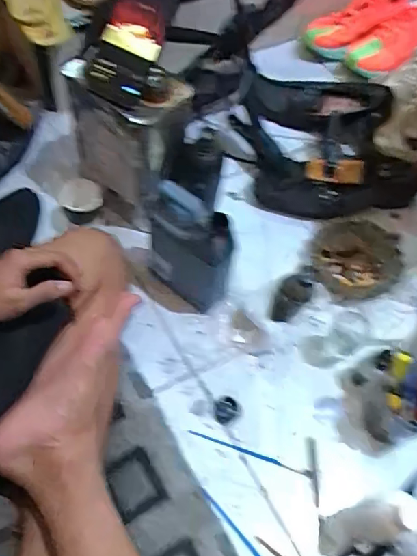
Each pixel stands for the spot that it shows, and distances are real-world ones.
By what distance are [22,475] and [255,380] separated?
0.338 m

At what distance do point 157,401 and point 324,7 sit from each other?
0.875 meters

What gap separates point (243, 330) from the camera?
74.2cm

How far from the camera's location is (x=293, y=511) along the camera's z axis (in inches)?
24.62

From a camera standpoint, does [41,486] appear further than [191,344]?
No

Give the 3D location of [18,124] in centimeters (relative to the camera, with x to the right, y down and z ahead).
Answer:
(-31.4, -25.3, 81.5)

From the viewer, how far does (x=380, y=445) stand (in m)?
0.686

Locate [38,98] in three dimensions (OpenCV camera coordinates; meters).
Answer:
(-0.320, -0.338, 0.933)

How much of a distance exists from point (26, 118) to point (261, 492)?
66.8 centimetres

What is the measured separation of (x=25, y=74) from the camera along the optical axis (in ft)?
3.128

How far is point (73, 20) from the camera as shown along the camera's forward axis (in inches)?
33.61

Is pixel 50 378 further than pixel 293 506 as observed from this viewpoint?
No

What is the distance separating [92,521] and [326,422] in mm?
349

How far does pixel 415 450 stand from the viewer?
2.218ft

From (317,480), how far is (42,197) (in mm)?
604

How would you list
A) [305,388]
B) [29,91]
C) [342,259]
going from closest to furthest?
[305,388], [342,259], [29,91]

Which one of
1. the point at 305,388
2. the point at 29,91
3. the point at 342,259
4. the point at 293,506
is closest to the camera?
the point at 293,506

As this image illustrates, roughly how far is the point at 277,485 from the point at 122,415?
0.717 ft

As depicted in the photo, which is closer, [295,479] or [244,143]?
[295,479]

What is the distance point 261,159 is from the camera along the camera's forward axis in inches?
36.60

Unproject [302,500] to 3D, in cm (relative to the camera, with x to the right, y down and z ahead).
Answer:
(11.8, 28.0, 63.4)

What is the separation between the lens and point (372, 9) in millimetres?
1060

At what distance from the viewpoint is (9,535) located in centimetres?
55.3
